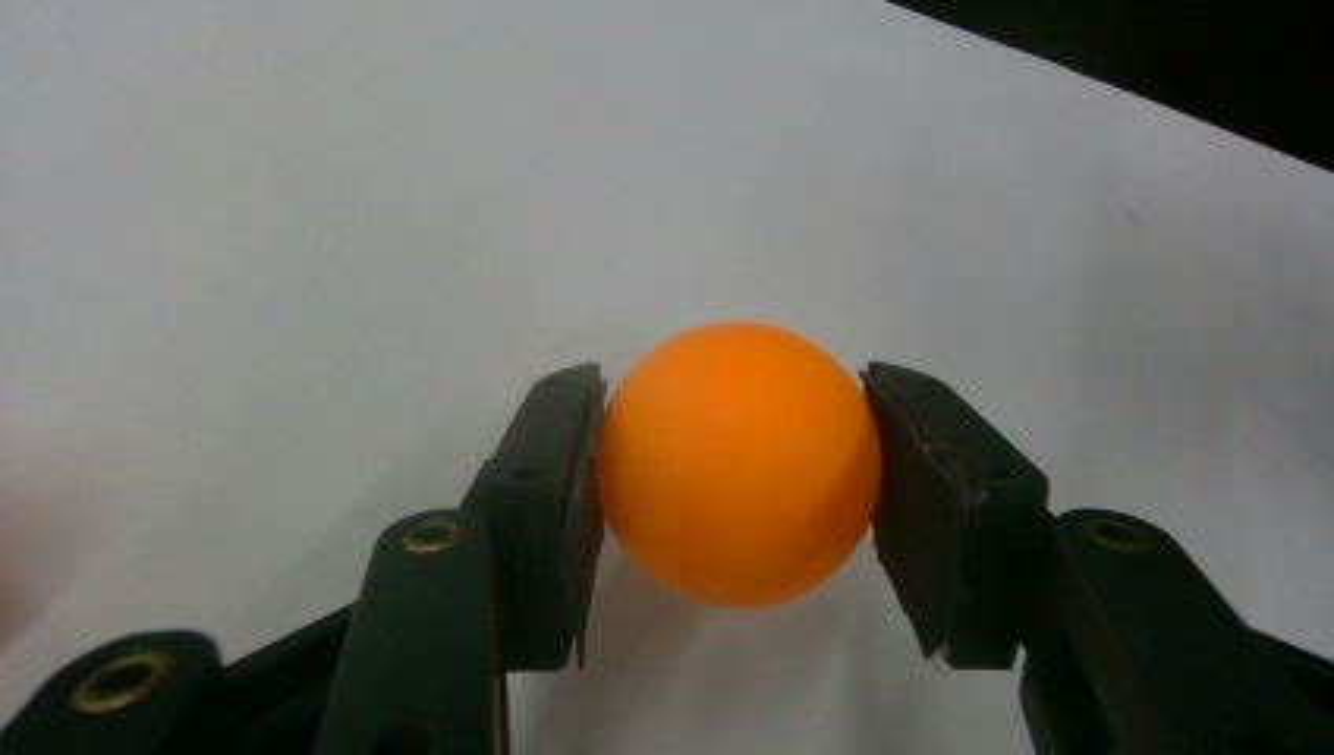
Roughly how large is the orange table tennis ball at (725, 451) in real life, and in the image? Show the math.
Actual size ≈ 3.3 cm
Endpoints: (638, 364), (838, 565)
Size in pixels = √((838 − 638)² + (565 − 364)²) = 284 px
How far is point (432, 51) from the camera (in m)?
0.211
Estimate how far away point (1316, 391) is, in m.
0.185
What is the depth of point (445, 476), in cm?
13.1
